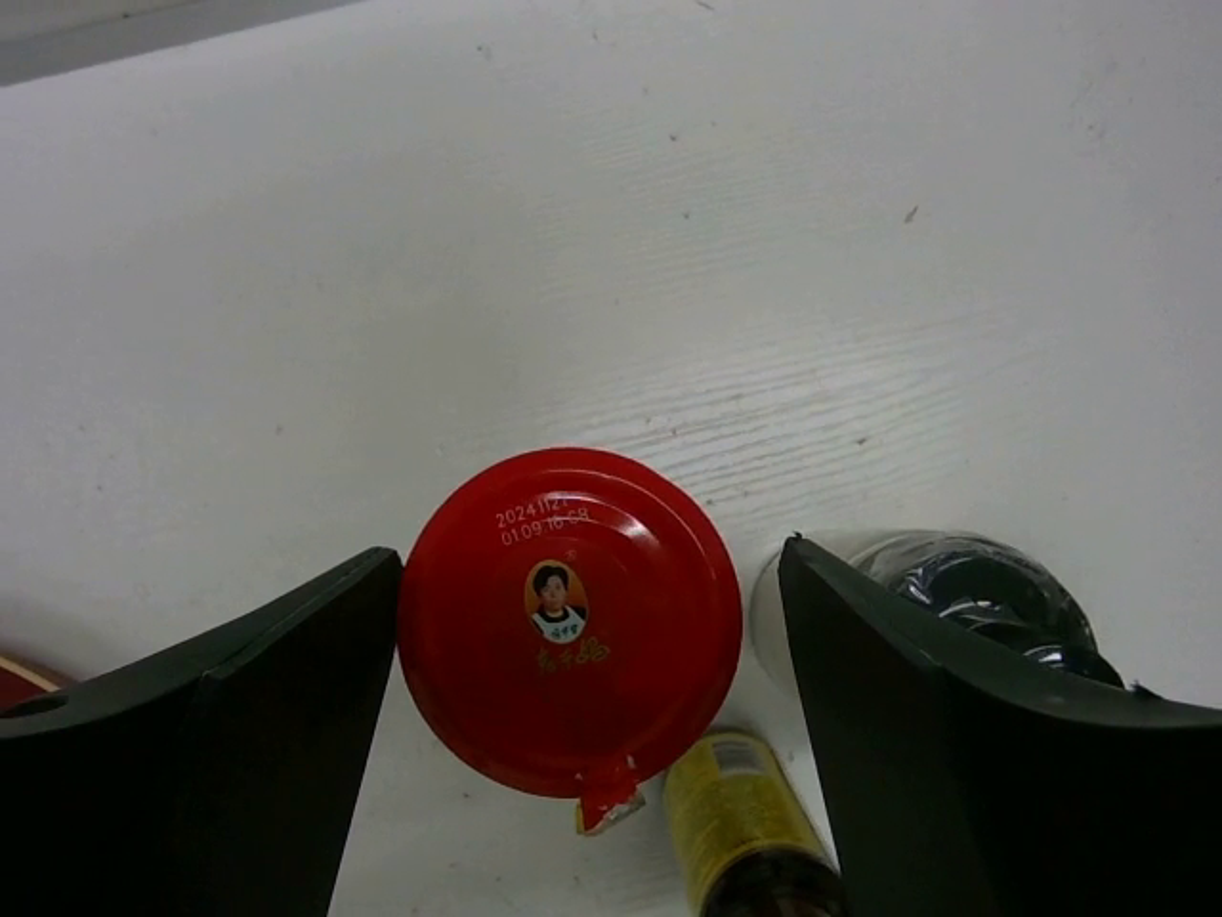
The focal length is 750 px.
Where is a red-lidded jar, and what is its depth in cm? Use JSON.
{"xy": [569, 610], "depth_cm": 14.1}
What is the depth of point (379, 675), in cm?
13.4
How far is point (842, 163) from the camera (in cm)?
29.1
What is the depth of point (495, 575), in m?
0.143
